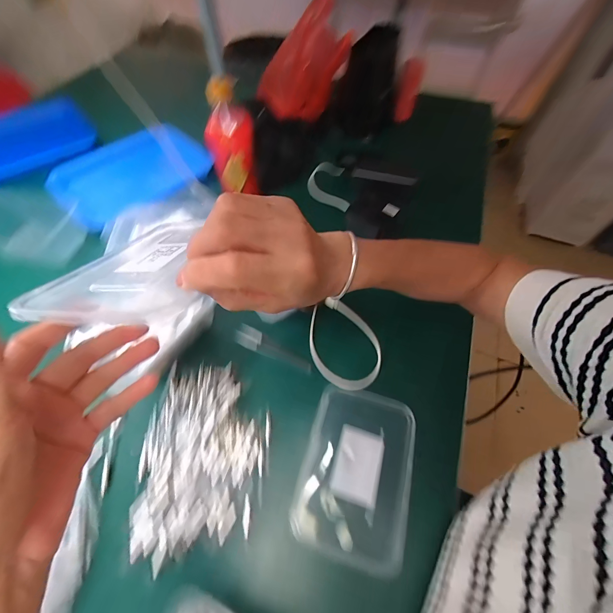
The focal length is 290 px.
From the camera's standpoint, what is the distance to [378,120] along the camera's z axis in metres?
1.125

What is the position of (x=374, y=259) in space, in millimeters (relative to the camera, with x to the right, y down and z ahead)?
(60, -42, 258)

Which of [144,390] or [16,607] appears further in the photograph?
[144,390]

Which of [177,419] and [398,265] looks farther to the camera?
[177,419]

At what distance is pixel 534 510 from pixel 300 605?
0.253 meters

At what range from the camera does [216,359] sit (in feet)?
1.331

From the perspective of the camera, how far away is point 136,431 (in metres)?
0.365

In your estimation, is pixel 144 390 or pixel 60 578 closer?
pixel 144 390

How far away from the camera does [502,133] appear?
6.487 ft

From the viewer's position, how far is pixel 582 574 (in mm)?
183

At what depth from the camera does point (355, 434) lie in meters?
0.358

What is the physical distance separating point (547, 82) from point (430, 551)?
2.332 metres

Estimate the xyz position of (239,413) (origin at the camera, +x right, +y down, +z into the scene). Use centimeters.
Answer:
(-8.7, 13.8, 37.5)

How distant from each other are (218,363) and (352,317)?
0.657 ft

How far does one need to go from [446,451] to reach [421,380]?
10.2 cm

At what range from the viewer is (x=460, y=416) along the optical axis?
42.3cm

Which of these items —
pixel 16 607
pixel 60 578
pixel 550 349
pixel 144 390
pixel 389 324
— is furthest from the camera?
pixel 389 324

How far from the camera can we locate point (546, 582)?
7.72 inches

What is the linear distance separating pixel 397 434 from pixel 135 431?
328 mm

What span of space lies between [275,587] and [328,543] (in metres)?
0.075

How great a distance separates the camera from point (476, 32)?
69.74 inches

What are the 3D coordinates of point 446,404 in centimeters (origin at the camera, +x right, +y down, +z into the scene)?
(20.9, 14.6, 43.2)

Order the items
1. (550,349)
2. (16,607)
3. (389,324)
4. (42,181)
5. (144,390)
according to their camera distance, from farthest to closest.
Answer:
(42,181), (389,324), (550,349), (144,390), (16,607)
